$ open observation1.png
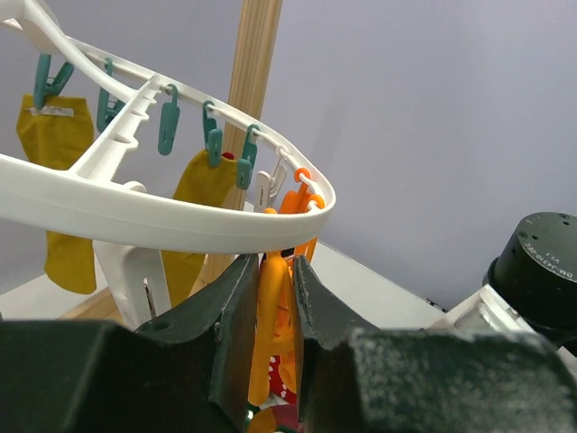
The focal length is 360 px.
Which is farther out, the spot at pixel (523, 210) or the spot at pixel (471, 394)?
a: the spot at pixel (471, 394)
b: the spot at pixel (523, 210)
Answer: b
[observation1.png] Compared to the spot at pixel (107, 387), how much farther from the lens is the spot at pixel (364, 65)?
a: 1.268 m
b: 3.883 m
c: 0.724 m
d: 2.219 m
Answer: c
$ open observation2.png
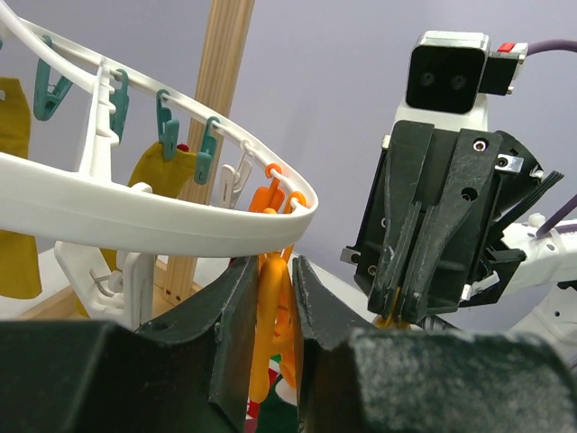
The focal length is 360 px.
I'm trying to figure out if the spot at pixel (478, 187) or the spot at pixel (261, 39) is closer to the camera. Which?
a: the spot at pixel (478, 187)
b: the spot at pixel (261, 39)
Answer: a
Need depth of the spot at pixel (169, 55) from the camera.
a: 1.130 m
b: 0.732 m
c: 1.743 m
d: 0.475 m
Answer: b
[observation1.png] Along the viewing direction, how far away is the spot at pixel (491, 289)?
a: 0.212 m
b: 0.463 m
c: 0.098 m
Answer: a
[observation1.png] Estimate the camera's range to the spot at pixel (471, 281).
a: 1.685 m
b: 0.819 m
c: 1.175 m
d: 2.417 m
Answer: b
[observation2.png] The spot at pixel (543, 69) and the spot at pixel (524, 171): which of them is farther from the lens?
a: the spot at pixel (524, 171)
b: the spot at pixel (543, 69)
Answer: b
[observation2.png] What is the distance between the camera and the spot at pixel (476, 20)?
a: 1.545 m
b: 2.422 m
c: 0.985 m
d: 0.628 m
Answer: d
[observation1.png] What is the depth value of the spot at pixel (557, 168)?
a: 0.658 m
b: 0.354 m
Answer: a
